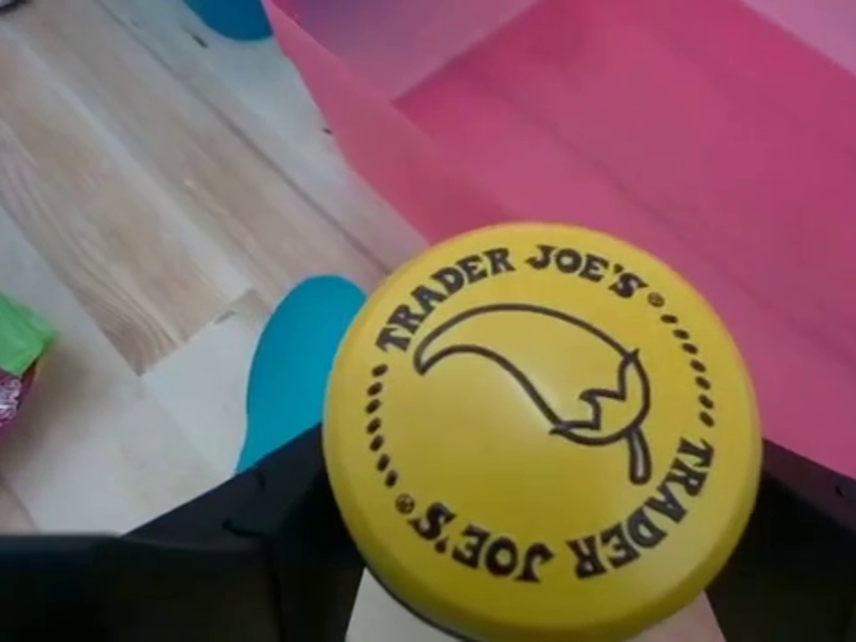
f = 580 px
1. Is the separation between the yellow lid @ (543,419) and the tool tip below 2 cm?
no
